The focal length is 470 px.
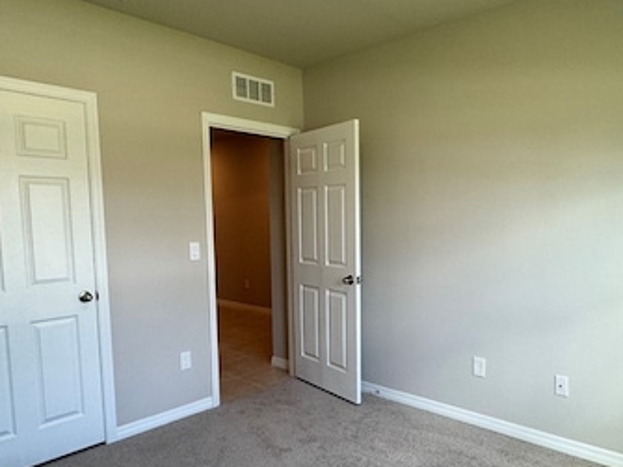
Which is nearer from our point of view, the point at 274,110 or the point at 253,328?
the point at 274,110

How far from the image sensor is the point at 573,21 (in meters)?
2.52

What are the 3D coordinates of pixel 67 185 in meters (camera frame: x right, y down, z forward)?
(-1.34, -0.25, 2.67)

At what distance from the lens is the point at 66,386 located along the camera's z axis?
265 cm

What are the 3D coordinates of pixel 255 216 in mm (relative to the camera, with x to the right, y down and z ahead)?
(-770, -201, 6665)

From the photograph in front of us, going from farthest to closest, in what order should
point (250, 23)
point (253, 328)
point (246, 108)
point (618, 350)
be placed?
1. point (253, 328)
2. point (246, 108)
3. point (250, 23)
4. point (618, 350)

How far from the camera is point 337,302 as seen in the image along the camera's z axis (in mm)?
3416

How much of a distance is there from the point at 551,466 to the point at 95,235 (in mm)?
2873

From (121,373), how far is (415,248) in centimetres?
207

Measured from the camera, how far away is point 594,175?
2440 millimetres

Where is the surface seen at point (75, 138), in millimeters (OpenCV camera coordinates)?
(-1309, -513, 2705)

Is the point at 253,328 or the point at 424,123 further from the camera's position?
the point at 253,328

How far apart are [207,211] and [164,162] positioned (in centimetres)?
42

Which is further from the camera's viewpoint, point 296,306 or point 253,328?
point 253,328

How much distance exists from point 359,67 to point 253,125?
2.95 ft

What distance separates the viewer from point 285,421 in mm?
3039

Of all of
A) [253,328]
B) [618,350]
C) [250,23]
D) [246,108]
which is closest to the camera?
[618,350]

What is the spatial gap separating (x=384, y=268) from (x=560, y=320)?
1236 mm

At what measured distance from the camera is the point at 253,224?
6701 mm

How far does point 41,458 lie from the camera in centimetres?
256

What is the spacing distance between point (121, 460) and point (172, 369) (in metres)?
0.65

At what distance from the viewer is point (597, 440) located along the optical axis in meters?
2.43

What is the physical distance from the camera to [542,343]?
2.63 meters
